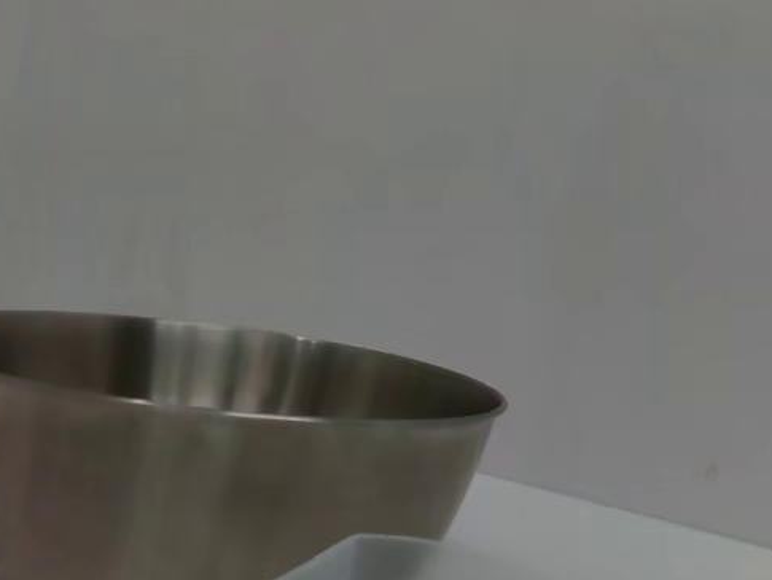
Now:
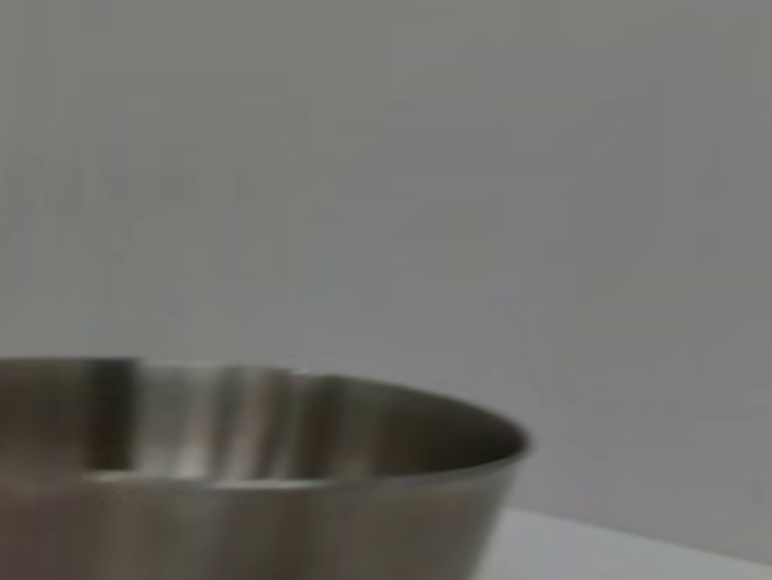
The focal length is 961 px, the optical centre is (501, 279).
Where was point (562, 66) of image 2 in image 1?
[554, 67]
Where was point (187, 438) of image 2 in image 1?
[197, 389]
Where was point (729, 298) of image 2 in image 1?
[697, 289]
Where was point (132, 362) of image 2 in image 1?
[151, 321]
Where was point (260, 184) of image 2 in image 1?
[266, 164]
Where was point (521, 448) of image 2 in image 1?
[497, 406]
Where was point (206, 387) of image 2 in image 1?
[216, 346]
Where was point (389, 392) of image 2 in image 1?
[381, 357]
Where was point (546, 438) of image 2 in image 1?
[524, 412]
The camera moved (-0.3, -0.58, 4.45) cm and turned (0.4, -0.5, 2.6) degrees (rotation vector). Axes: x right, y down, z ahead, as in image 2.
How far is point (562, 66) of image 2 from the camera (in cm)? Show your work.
Match in image 1: (554, 67)
Lens distortion: small
Without the rotation = (554, 67) rotated by (-0.4, 0.5, -2.6) degrees = (553, 72)
Shift in x = 553 - 562 = -9 px, too small to triangulate
Estimated depth ≈ 57.2 cm
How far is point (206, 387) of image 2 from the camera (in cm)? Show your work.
Match in image 1: (216, 346)
Lens distortion: small
Without the rotation = (216, 346) rotated by (-0.4, 0.5, -2.6) degrees = (228, 365)
Shift in x = 228 - 206 = 22 px
Pixels from centre = 228 - 501 = -273 px
Depth = (focal length * move right - pixels from centre * move ahead) / shift = (961 * (-0.3) - (-273) * 4.45) / 22 = (-288.3 - (-1214.85)) / 22 = 926.55 / 22 = 42.1 cm
